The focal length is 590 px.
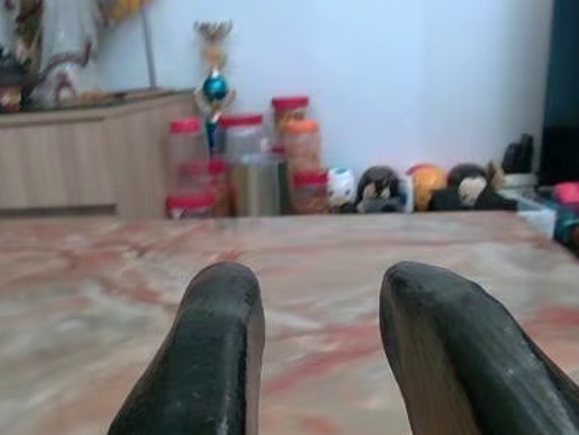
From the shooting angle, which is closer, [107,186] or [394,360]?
[394,360]

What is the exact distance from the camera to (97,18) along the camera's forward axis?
1.331 meters

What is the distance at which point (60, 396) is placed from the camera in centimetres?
39.6

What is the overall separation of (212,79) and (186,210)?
416 millimetres

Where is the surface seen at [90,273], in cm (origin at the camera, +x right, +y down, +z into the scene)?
(-22.6, 6.4, 65.5)

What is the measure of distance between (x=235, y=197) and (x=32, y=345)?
797mm

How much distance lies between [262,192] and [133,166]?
0.284 m

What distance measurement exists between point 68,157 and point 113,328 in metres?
0.569

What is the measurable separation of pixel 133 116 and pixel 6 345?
25.91 inches

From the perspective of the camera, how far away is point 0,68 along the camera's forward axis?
3.545 feet

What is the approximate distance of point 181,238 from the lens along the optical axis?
31.08 inches

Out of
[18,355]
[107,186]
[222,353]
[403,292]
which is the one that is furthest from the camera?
[107,186]

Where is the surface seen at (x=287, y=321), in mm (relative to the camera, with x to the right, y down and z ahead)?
(-2, 89, 499)

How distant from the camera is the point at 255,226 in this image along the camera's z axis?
0.831 meters

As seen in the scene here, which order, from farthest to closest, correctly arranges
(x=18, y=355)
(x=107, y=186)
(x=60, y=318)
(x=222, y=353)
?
(x=107, y=186), (x=60, y=318), (x=18, y=355), (x=222, y=353)

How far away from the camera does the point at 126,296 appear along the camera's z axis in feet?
1.883

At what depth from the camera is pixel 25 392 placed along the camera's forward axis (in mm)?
404

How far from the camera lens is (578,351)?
0.430 meters

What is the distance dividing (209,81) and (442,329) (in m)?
1.457

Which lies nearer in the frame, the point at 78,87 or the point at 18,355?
the point at 18,355

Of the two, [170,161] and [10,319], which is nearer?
[10,319]

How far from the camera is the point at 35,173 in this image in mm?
1003

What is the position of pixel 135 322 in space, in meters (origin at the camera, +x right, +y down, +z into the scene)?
(-0.136, 0.093, 0.510)
